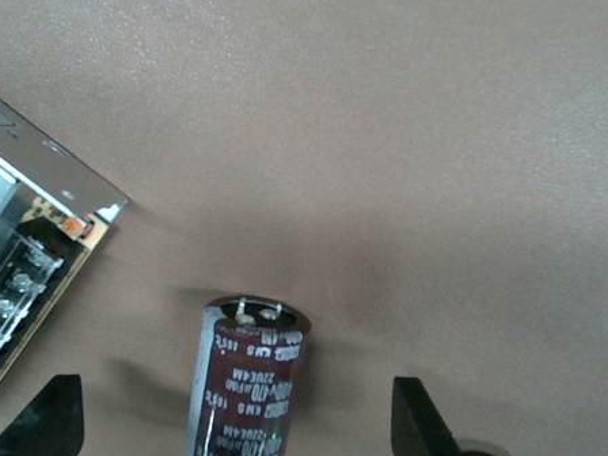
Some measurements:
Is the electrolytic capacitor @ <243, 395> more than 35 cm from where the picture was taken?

no

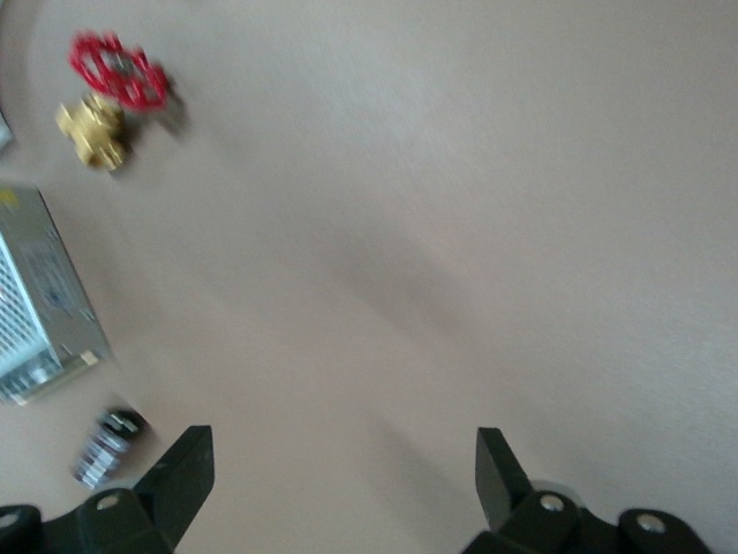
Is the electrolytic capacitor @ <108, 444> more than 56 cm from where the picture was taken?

no

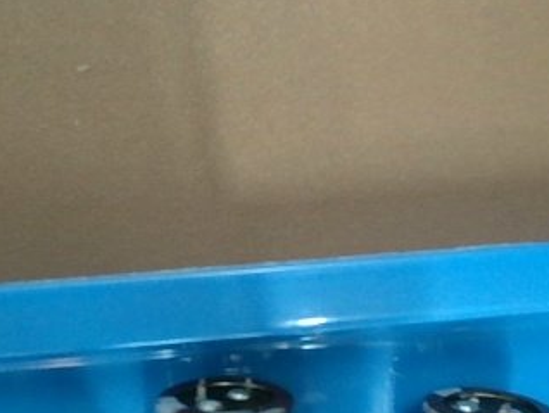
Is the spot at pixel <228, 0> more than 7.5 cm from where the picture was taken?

yes

